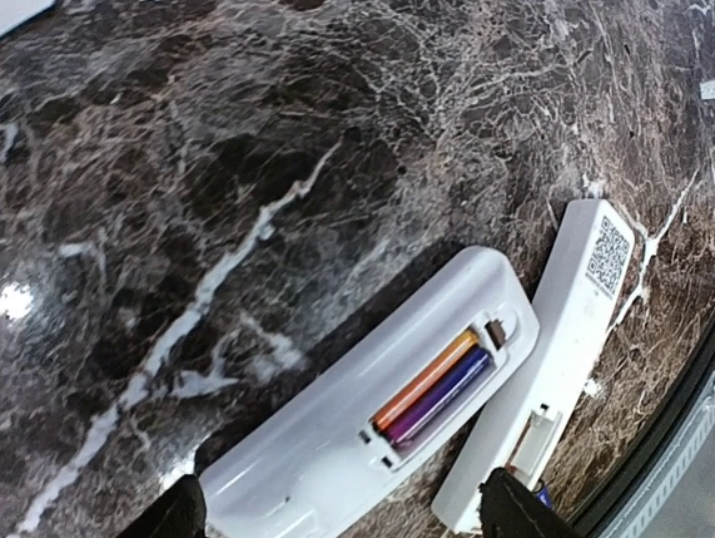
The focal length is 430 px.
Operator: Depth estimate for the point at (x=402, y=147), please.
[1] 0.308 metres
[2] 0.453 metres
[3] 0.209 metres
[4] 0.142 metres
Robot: [4] 0.142 metres
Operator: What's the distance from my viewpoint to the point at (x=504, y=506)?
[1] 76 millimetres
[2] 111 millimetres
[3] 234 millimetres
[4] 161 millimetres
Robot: [1] 76 millimetres
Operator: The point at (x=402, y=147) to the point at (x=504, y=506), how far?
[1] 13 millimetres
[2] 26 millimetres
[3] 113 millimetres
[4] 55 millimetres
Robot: [3] 113 millimetres
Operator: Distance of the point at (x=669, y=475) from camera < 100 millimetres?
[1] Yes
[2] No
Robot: [2] No
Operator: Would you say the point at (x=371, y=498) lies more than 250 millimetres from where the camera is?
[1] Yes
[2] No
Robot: [2] No
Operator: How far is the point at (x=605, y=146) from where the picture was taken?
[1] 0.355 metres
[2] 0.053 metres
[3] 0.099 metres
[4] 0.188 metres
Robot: [4] 0.188 metres
